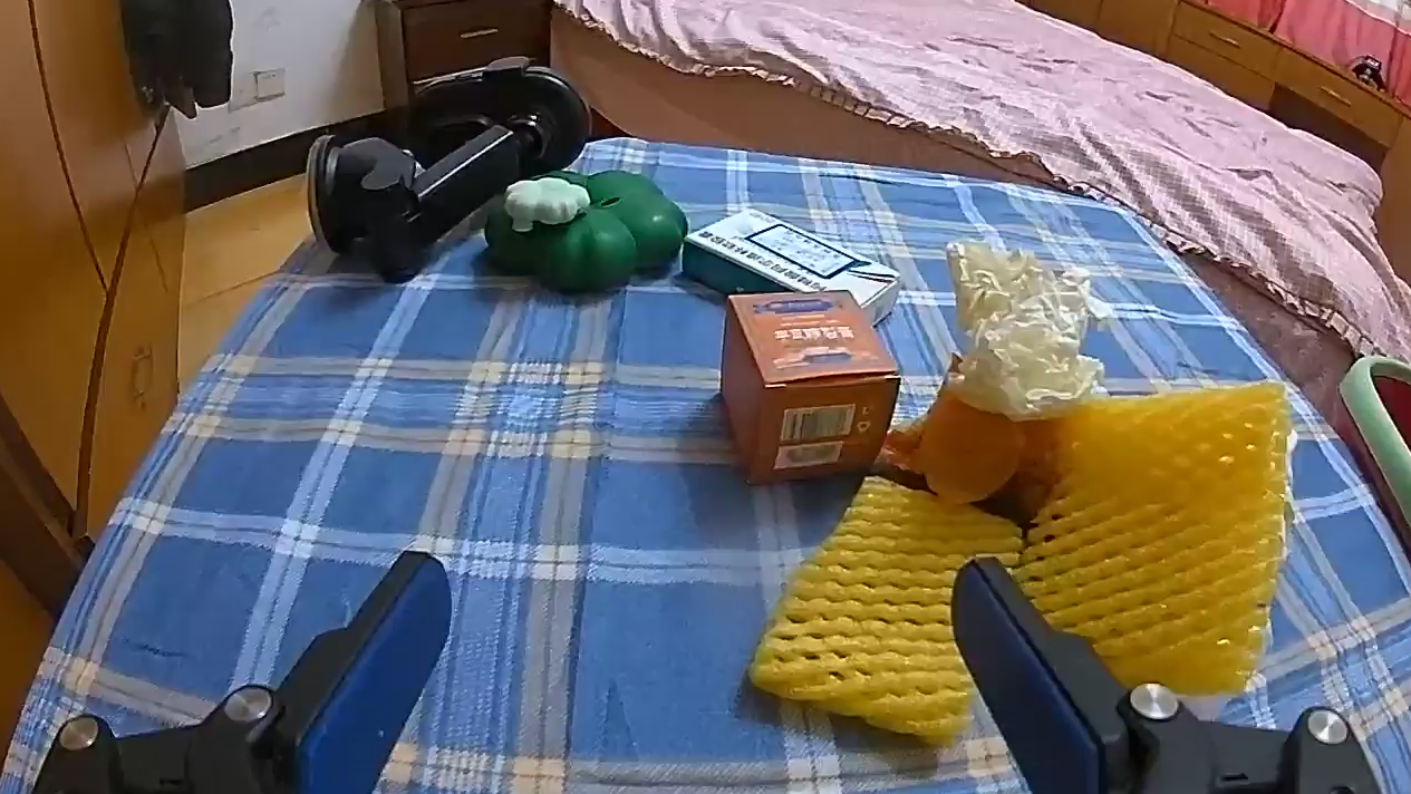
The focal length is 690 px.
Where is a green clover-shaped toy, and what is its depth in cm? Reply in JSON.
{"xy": [542, 231], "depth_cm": 29.1}
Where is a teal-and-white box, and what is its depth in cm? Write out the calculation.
Pixel: (753, 251)
Edges: (685, 241), (899, 283)
Apparent size = √((899 − 685)² + (283 − 241)²) = 218 px
Actual size ≈ 9.7 cm
Depth = focal length × actual size / apparent size = 690 × 9.7 / 218 = 30.7 cm
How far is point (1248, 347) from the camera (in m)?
0.316
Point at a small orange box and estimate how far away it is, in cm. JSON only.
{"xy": [809, 383], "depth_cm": 19.6}
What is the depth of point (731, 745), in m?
0.151
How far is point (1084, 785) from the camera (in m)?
0.057
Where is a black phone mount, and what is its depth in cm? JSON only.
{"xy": [511, 120], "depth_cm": 34.4}
